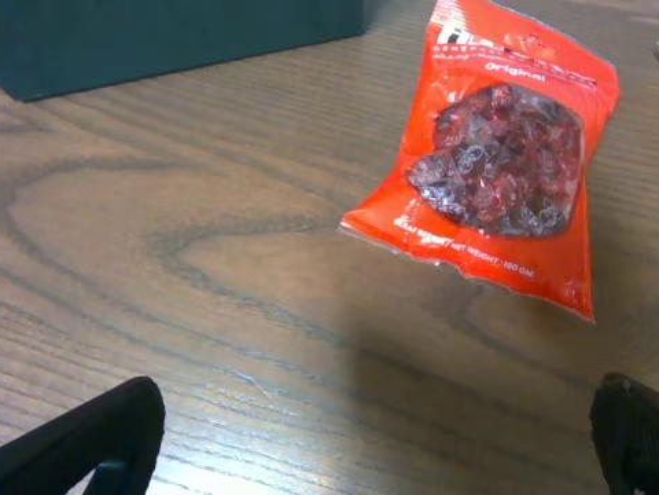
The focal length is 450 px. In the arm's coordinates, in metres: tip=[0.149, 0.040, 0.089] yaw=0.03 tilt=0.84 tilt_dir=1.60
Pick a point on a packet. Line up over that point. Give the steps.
Packet: pixel (477, 206)
Spot straight below the gripper: (372, 424)
Gap right in the picture: about 0.045 m
Gap up in the picture: about 0.087 m
Picture right, in the arm's axes = (cos(yaw), sin(yaw)) = (cos(0.03), sin(0.03)) = (1.000, 0.030)
Picture up, in the arm's axes = (-sin(yaw), cos(yaw)) = (-0.030, 1.000)
Move = gap right * picture right + gap up * picture up = 0.045 * (1.000, 0.030) + 0.087 * (-0.030, 1.000) = (0.042, 0.088) m
New position = tip + move = (0.149, 0.040) + (0.042, 0.088) = (0.191, 0.128) m
Length of the move = sqrt(0.042^2 + 0.088^2) = 0.098 m
Lined up already (within 0.02 m)? 0.098 >= 0.02, so no
